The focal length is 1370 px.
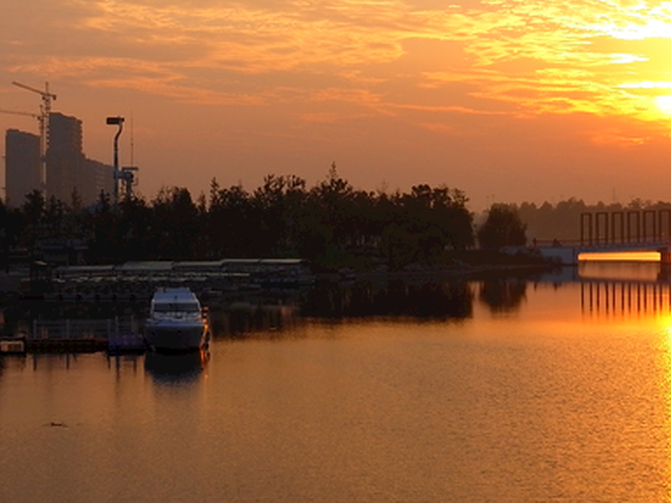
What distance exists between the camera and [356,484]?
44.0 meters

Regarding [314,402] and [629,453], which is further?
[314,402]

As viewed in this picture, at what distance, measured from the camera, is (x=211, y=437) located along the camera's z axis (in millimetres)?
53477

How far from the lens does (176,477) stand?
44353 millimetres

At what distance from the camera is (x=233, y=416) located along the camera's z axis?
59.8 m

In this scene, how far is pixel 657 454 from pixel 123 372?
114 ft

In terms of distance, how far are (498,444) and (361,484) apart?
35.9 ft

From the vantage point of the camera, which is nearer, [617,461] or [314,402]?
[617,461]

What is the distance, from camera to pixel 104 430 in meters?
54.7

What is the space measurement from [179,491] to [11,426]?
1549 centimetres

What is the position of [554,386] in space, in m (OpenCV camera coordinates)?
(11.58, 7.18, 74.44)

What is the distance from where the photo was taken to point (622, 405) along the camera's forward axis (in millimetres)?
66641

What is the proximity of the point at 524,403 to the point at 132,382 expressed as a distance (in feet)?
67.3

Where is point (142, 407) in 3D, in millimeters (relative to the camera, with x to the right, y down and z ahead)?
(-8834, 7143, 62234)

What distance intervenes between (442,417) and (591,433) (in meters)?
6.88

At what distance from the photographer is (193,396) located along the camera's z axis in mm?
66505

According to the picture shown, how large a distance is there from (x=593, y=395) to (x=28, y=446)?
3206cm

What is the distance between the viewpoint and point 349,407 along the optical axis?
6355 centimetres

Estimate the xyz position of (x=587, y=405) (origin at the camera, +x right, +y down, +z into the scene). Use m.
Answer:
(11.90, 7.32, 66.50)

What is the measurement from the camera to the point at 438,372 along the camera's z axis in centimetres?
8073
